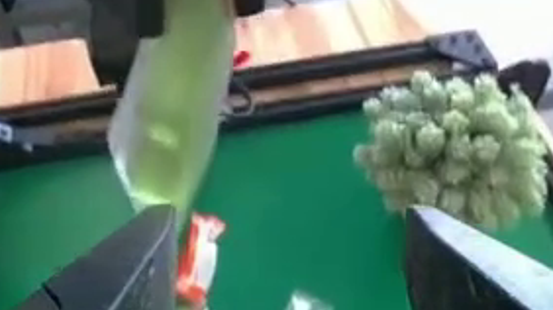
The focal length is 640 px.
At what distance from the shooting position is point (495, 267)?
8.3 cm

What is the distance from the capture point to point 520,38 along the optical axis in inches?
80.82

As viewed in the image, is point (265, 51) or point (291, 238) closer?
point (291, 238)

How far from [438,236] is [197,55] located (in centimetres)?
4.4

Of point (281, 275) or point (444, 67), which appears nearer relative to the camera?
point (281, 275)

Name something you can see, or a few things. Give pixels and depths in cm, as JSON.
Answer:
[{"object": "spiky pale-green ball-shaped plant", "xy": [455, 150], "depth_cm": 49.8}]

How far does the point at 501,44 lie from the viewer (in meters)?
2.03

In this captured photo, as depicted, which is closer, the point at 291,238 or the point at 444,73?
the point at 291,238

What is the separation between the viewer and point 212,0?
0.289ft

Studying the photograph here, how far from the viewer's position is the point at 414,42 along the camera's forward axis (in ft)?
2.45

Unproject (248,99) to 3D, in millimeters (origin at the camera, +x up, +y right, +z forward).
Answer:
(61, -32, 691)

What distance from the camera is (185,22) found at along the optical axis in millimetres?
90

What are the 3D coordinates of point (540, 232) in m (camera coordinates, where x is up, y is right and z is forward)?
(-0.071, 0.242, 0.603)

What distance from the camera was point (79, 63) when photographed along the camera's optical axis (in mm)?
734

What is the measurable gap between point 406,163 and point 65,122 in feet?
1.21

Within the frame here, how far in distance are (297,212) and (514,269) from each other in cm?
53.5

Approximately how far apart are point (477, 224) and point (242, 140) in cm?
26.0

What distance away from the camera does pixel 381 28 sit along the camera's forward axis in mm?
776
